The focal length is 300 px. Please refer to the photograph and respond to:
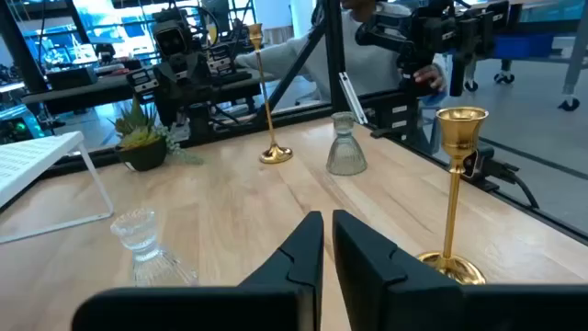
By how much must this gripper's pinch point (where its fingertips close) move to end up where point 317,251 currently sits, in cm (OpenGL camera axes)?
(-0.5, -0.1, 3.6)

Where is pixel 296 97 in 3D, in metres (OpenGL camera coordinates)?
(-0.001, 0.205, -0.854)

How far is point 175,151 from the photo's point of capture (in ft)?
2.079

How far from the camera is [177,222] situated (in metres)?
0.422

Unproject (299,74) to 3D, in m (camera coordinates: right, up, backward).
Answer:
(0.010, 0.263, -0.828)

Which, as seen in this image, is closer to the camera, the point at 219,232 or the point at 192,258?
the point at 192,258

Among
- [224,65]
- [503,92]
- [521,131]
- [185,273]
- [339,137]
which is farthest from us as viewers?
[503,92]

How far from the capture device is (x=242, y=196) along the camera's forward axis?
0.469 meters

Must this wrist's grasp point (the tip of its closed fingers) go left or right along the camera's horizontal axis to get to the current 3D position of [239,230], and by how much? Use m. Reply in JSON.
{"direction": "left", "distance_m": 0.085}

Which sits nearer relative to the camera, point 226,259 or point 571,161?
point 226,259

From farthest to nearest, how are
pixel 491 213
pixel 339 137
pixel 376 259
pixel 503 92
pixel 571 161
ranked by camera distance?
pixel 503 92, pixel 571 161, pixel 339 137, pixel 491 213, pixel 376 259

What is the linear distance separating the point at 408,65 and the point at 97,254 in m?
0.834

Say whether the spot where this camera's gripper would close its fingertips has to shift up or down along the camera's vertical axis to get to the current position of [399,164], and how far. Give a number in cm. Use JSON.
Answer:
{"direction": "up", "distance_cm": 2.7}

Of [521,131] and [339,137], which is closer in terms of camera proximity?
[339,137]

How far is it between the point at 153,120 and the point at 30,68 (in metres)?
0.591

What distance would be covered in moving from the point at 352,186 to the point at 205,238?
0.222 m

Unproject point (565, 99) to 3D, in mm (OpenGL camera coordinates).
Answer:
(2347, 601, -2569)

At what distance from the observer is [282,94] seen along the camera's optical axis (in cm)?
74.0

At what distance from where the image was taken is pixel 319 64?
2.572 ft

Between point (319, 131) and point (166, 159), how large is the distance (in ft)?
1.151

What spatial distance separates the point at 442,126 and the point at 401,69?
722 millimetres

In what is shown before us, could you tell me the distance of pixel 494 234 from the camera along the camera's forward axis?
1.038 feet

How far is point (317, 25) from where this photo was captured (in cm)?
70.7

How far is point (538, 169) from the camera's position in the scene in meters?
1.788

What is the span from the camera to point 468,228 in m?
0.331

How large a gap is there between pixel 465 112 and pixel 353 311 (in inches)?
7.09

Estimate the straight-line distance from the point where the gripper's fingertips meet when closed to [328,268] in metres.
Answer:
0.215
